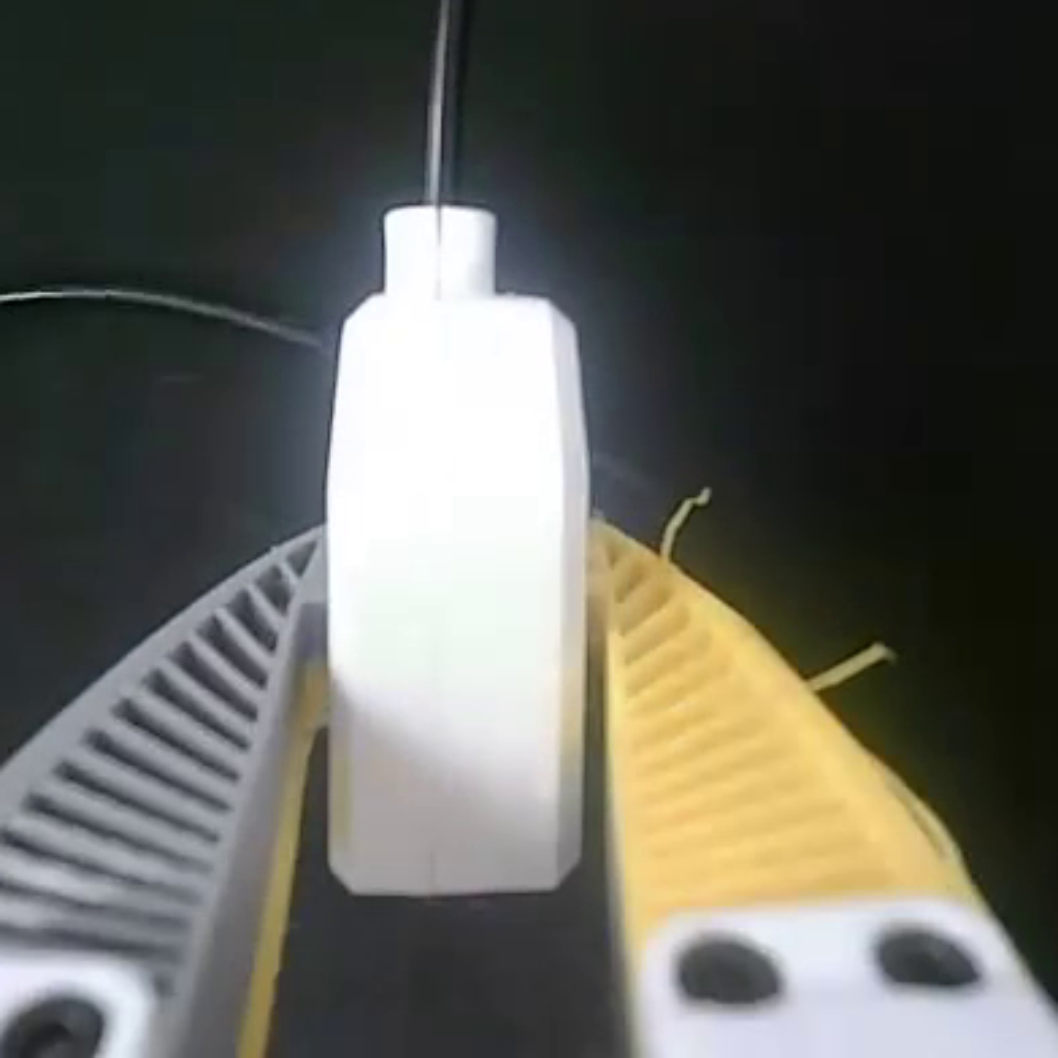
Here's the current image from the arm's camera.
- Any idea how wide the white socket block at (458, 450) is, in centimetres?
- 2 centimetres
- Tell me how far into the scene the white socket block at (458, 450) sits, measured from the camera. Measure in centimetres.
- 11 centimetres
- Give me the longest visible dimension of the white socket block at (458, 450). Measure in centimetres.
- 6 centimetres
